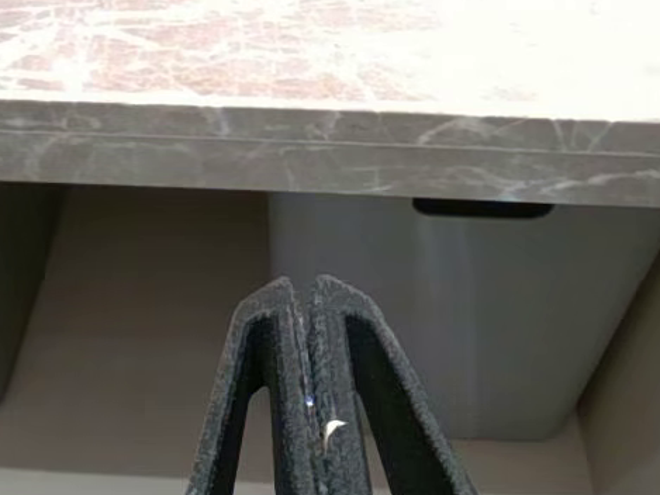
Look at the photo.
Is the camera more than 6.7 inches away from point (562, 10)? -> yes
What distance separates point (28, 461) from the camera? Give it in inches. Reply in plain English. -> Maybe 26.4 inches.
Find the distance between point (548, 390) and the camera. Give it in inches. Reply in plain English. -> Roughly 26.2 inches.
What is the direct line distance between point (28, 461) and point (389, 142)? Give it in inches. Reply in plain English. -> Roughly 18.8 inches in a straight line.
